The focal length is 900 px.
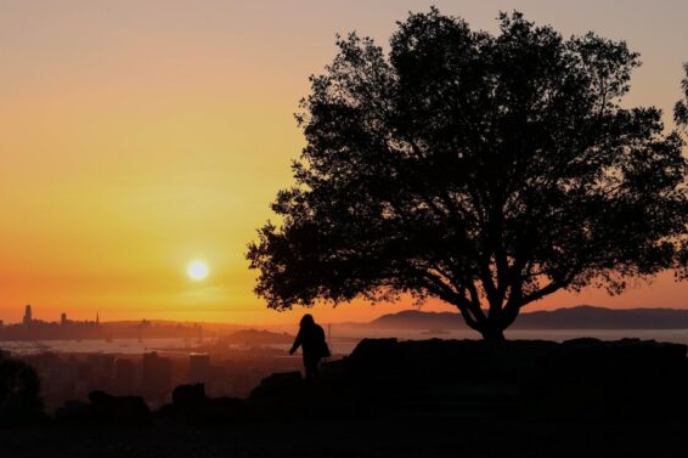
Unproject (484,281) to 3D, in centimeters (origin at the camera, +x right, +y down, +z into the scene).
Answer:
(573, 213, 3693)

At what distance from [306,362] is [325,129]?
12046 millimetres

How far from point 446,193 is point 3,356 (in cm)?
3067

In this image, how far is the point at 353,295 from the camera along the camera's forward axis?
37.7 metres

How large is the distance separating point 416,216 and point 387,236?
142cm

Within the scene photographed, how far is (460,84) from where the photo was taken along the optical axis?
120 ft

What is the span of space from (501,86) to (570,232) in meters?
6.46

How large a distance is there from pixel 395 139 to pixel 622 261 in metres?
10.7

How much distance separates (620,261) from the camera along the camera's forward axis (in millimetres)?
37472

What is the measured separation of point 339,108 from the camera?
1504 inches

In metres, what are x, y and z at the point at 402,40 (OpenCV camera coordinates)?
(2.48, -7.94, 38.08)

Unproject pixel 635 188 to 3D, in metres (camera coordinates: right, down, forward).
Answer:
(11.84, -1.63, 36.91)

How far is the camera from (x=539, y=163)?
36197 mm

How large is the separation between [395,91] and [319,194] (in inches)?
213

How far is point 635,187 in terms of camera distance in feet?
121

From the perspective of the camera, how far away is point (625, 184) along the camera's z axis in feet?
121

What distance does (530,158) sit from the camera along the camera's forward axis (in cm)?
3616

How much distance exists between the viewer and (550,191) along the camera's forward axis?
35578mm
